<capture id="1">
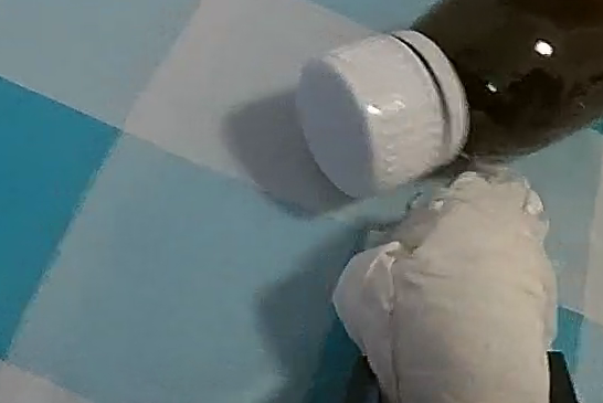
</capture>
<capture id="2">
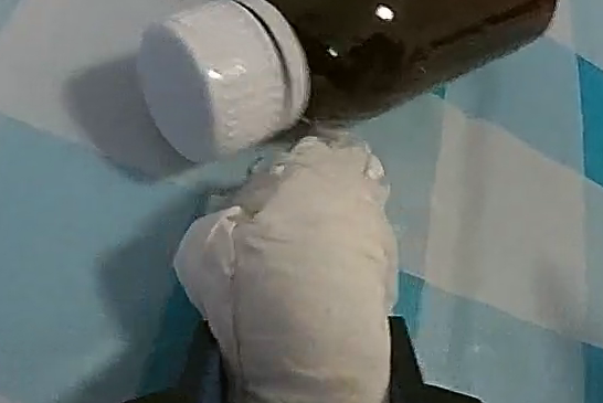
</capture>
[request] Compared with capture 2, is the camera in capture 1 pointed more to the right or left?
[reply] left
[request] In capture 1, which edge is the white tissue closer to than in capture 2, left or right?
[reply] right
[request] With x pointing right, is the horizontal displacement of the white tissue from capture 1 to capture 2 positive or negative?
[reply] negative
